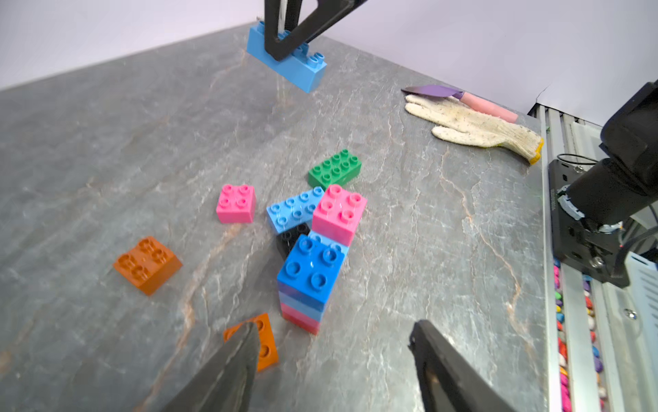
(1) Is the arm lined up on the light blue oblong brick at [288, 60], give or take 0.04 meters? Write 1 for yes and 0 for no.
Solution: 0
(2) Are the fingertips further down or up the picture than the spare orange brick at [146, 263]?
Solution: In the picture, the fingertips appear further down.
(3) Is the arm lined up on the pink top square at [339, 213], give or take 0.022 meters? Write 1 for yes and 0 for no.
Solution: 1
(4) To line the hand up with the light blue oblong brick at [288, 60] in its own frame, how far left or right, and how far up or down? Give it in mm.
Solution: It's 34 millimeters to the left and 99 millimeters up.
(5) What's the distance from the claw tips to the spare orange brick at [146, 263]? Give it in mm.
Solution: Estimated at 176 millimeters.
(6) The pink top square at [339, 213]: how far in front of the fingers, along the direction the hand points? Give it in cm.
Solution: 8.2 centimeters ahead.
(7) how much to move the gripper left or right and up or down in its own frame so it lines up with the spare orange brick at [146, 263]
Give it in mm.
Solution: The sideways and vertical offset from the gripper's axis to the spare orange brick at [146, 263] is 151 millimeters to the left and 37 millimeters down.
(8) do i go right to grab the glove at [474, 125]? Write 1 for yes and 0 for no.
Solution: 1
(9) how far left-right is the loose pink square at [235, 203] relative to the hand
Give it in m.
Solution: My estimate is 0.096 meters to the left.
